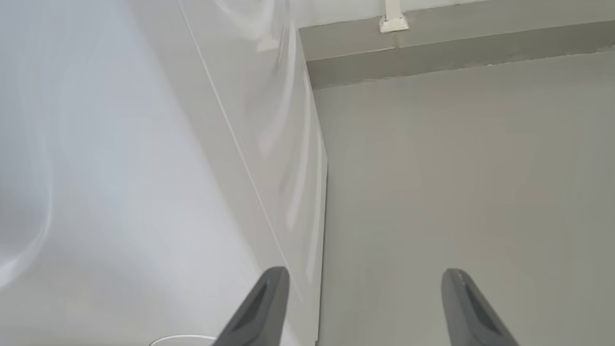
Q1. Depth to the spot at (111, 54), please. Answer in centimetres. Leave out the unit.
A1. 18.4

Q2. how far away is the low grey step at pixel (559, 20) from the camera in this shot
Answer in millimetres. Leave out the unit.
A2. 784

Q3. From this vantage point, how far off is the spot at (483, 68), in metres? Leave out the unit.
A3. 0.810

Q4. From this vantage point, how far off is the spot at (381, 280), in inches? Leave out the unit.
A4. 19.0

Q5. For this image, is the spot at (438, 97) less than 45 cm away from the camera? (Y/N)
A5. N

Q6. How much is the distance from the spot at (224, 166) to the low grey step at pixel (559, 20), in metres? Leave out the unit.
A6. 0.854

